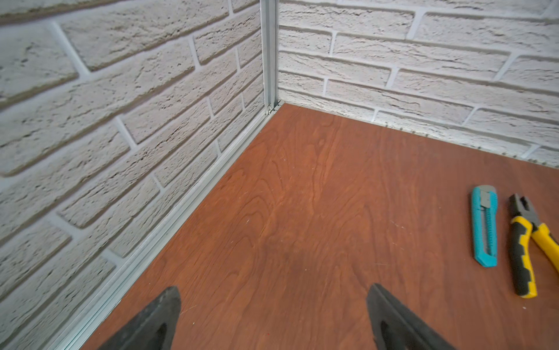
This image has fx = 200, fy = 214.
[request] Align with the teal utility knife at (484,193): left or right?
[reply] Compared with the jaws, the teal utility knife at (484,193) is off to the right.
